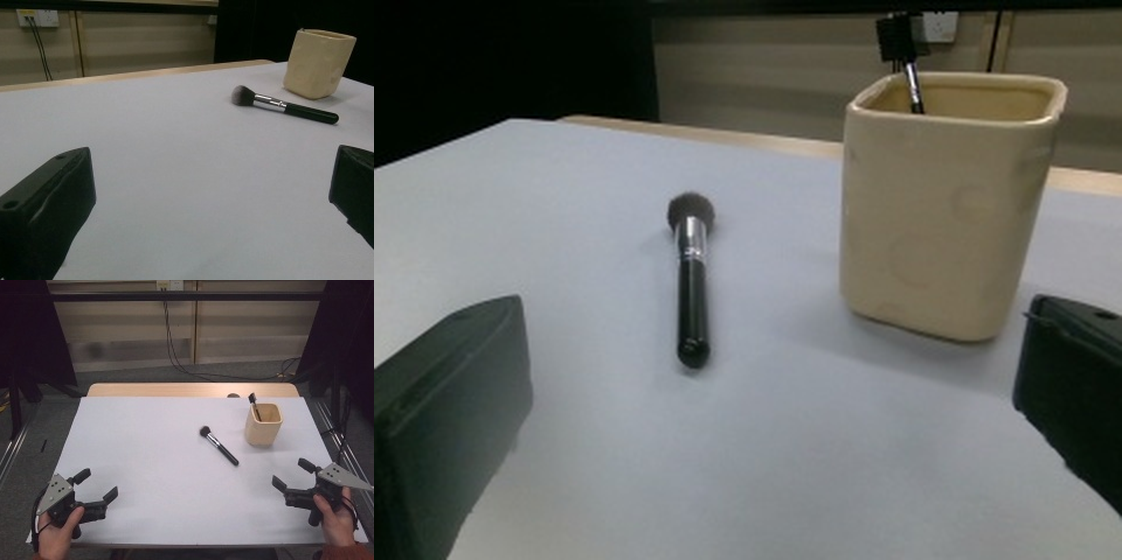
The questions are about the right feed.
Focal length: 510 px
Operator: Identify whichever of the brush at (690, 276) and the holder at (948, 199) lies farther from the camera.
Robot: Probably the brush.
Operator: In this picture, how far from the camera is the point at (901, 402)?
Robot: It's about 222 mm away.
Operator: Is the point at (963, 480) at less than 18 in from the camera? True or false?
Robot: true
